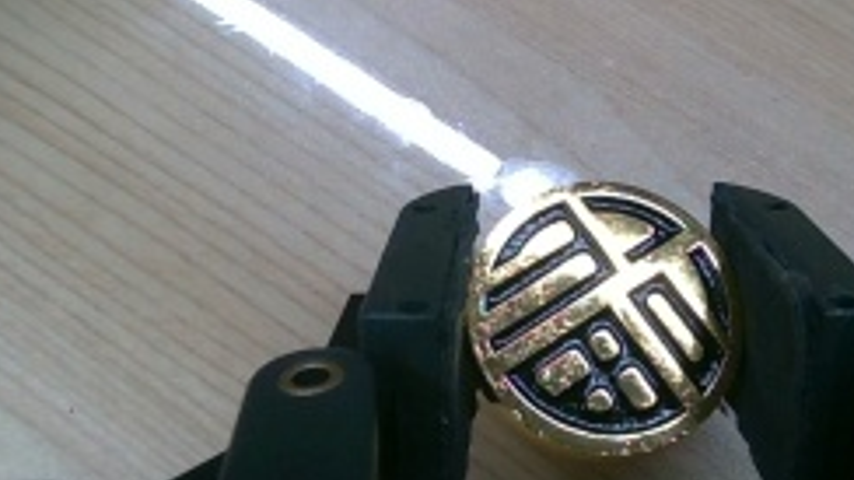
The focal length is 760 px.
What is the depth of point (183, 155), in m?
0.13
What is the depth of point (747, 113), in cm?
13.8
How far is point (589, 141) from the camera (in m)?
0.13
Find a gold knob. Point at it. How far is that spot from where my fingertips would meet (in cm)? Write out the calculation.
Where the fingertips would meet: at (587, 236), depth ≈ 11.2 cm
Gold knob: at (603, 338), depth ≈ 7.6 cm
Ahead = object depth − fingertip depth = 7.6 − 11.2 = -3.6 cm
Right of the fingertips ≈ -0.1 cm
Down from the fingertips ≈ 0.8 cm
Distance = √(ahead² + right² + down²) = √((-3.6)² + (-0.1)² + 0.8²) = 3.7 cm
